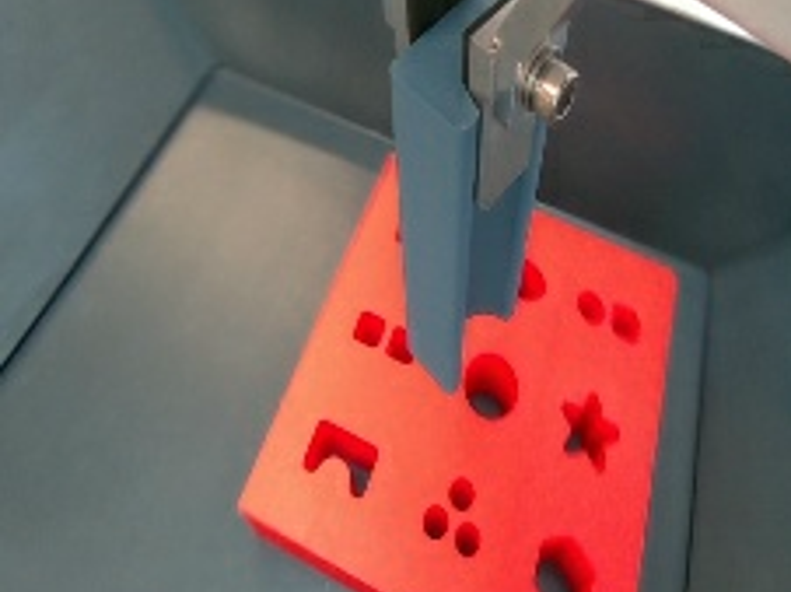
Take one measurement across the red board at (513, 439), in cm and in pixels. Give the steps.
Actual size ≈ 23.0 cm
Opposite edges: (305, 348), (649, 498)
Apparent size = √((649 - 305)² + (498 - 348)²) = 375 px
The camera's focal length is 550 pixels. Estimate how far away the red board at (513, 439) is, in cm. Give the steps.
Depth = focal length · actual size / apparent size = 550 · 23.0 / 375 = 33.7 cm
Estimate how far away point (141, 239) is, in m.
0.454
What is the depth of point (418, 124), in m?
0.135
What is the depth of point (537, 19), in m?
0.113
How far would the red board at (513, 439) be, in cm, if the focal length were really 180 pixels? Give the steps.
Depth = focal length · actual size / apparent size = 180 · 23.0 / 375 = 11.0 cm
